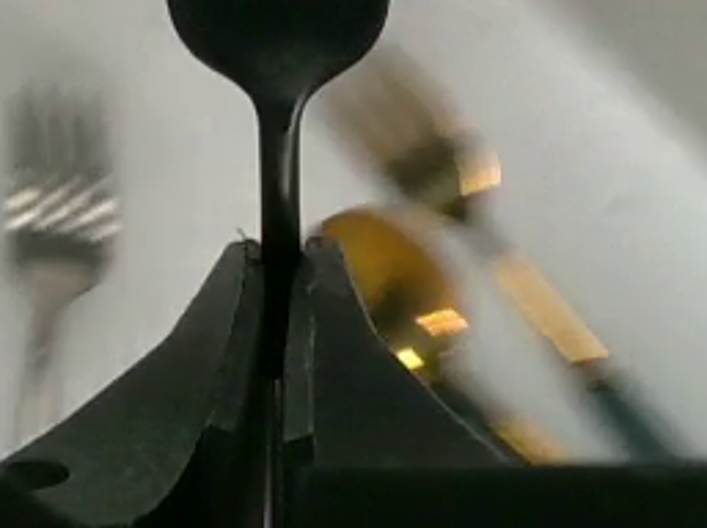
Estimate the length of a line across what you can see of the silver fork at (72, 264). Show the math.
True size ≈ 2.4 cm
Opposite edges: (15, 264), (105, 264)
Size in pixels = 105 - 15 = 90 px
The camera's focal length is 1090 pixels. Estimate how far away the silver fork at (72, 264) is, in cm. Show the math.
Distance from the camera = focal length * true size / size in pixels = 1090 * 2.4 / 90 = 29.1 cm
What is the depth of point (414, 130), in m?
0.279
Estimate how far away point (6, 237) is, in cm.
28.4
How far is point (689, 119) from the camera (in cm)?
27.9
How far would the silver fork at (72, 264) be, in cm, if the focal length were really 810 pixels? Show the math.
Distance from the camera = focal length * true size / size in pixels = 810 * 2.4 / 90 = 21.6 cm
